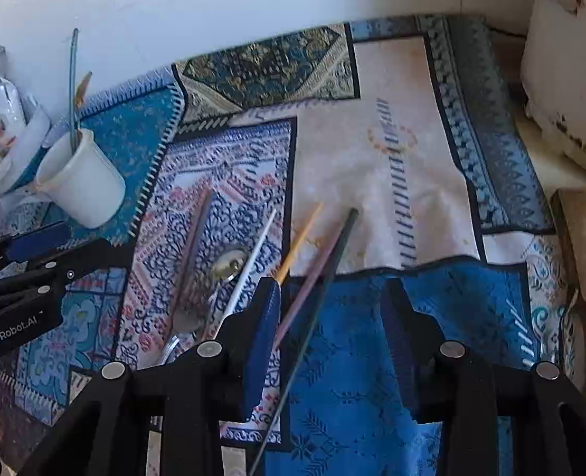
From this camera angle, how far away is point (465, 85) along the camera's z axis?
0.30m

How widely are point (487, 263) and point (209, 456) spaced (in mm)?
245

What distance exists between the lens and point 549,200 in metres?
0.24

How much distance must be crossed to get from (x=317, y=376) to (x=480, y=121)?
306 millimetres

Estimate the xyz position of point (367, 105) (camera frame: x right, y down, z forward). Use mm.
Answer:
(84, -153, 347)

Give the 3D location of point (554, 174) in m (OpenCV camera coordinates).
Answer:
(0.263, -0.059, 0.246)

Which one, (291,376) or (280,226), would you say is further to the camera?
(280,226)

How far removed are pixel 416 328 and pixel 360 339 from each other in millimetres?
149

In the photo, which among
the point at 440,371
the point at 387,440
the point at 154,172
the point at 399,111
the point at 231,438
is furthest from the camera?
the point at 154,172

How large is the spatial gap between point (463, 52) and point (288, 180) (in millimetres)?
256

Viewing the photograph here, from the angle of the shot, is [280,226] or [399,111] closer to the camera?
[280,226]

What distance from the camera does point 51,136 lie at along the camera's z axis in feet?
1.21

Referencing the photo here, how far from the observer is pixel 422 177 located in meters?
0.28

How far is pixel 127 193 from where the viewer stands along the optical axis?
0.37 meters

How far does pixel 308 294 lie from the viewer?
25.5 centimetres

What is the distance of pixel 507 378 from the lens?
6.5 cm

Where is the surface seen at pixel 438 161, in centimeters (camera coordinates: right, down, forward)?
(13.9, -7.2, 28.3)

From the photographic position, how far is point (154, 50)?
37.5cm

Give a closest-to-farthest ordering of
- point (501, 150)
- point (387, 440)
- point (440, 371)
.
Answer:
1. point (440, 371)
2. point (387, 440)
3. point (501, 150)

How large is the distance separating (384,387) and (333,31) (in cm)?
38.2

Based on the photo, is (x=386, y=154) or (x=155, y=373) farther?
(x=386, y=154)

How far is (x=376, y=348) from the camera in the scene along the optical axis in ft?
0.72

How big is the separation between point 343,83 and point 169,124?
245mm
